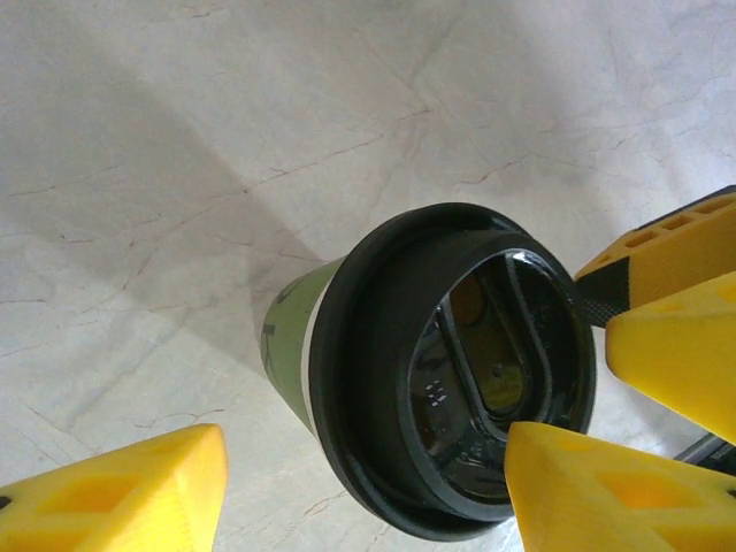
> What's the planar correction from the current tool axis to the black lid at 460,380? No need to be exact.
1 inch right / 0 inches up.
